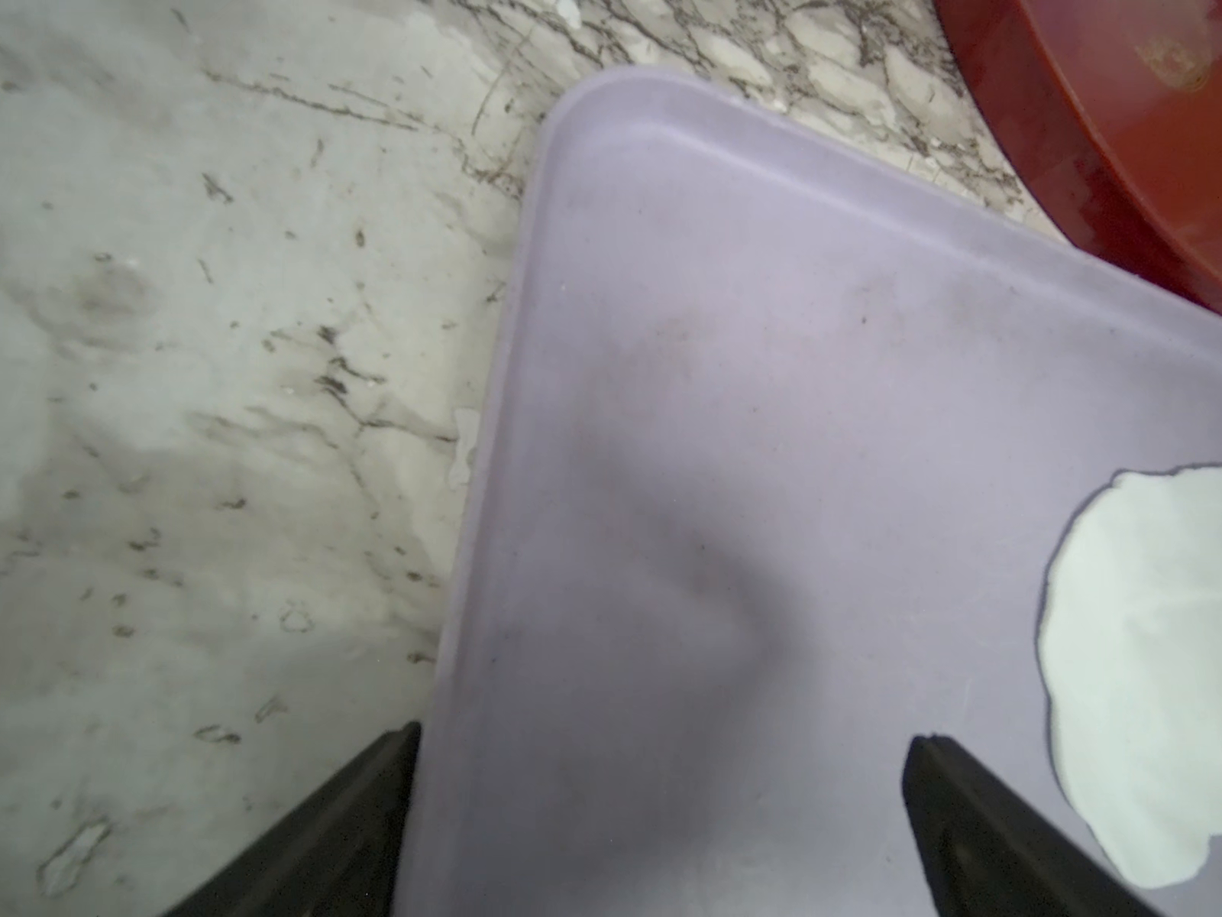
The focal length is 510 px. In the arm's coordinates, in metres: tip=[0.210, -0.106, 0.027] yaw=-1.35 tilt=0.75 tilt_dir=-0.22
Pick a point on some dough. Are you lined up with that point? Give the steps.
Dough: pixel (1184, 558)
Going straight down, the gripper lands at: (633, 731)
Error right in the picture ≈ 0.184 m
Error up in the picture ≈ 0.036 m
Picture right, in the arm's axes = (cos(yaw), sin(yaw)) = (cos(-1.35), sin(-1.35)) = (0.219, -0.976)
Picture up, in the arm's axes = (-sin(yaw), cos(yaw)) = (0.976, 0.219)
Move = error right · picture right + error up · picture up = 0.184 · (0.219, -0.976) + 0.036 · (0.976, 0.219) = (0.075, -0.172) m
Target = tip + move = (0.210, -0.106) + (0.075, -0.172) = (0.285, -0.278) m
Length of the move = √(0.075² + (-0.172)²) = 0.188 m
Lined up (within 0.02 m)? 0.188 ≥ 0.02, so no
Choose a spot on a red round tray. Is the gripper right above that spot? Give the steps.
Red round tray: pixel (1189, 125)
Going straight down, the gripper lands at: (633, 731)
Error right in the picture ≈ 0.252 m
Error up in the picture ≈ 0.215 m
Picture right, in the arm's axes = (cos(yaw), sin(yaw)) = (cos(-1.35), sin(-1.35)) = (0.219, -0.976)
Picture up, in the arm's axes = (-sin(yaw), cos(yaw)) = (0.976, 0.219)
Move = error right · picture right + error up · picture up = 0.252 · (0.219, -0.976) + 0.215 · (0.976, 0.219) = (0.265, -0.199) m
Target = tip + move = (0.210, -0.106) + (0.265, -0.199) = (0.475, -0.305) m
Length of the move = √(0.265² + (-0.199)²) = 0.331 m
Lined up (within 0.02 m)? 0.331 ≥ 0.02, so no
